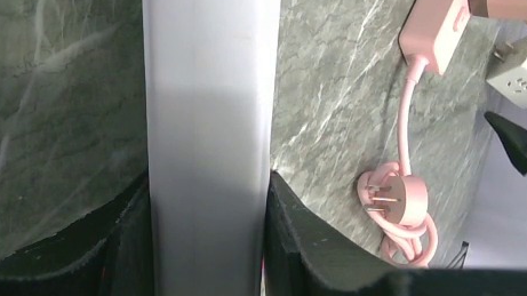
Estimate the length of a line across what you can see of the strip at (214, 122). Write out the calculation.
Actual size: about 2.8 cm
Edges: (148, 122), (271, 122)
Size in the image = 271 - 148 = 123 px
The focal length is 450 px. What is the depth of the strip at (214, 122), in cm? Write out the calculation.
Depth = focal length * actual size / size in the image = 450 * 2.8 / 123 = 10.2 cm
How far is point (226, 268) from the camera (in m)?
0.114
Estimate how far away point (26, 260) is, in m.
0.074
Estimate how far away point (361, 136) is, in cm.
31.8
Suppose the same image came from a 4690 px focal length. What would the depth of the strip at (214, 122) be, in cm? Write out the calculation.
Depth = focal length * actual size / size in the image = 4690 * 2.8 / 123 = 106.8 cm
